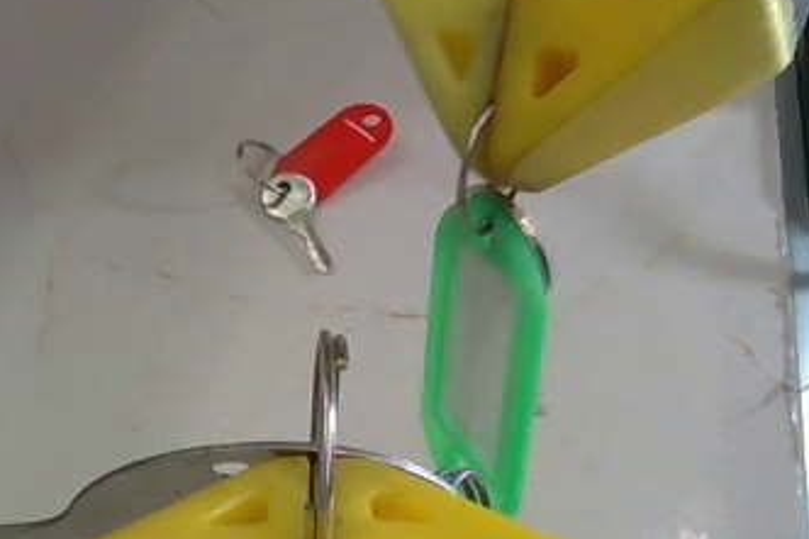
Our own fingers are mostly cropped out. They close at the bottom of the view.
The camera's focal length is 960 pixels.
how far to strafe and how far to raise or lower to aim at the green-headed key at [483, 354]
Right by 0.019 m, up by 0.001 m.
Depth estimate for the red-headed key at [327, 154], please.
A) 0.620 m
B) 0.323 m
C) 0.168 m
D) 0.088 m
B)
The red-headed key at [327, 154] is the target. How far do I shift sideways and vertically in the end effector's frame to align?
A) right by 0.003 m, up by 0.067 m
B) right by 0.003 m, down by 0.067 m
B)
